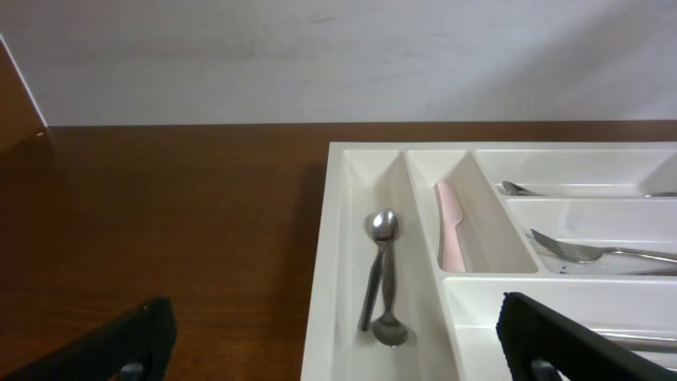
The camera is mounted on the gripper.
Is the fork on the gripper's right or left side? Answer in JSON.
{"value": "right"}

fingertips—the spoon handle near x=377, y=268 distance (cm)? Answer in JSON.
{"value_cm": 23.6}

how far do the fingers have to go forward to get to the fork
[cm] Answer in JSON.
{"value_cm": 19.8}

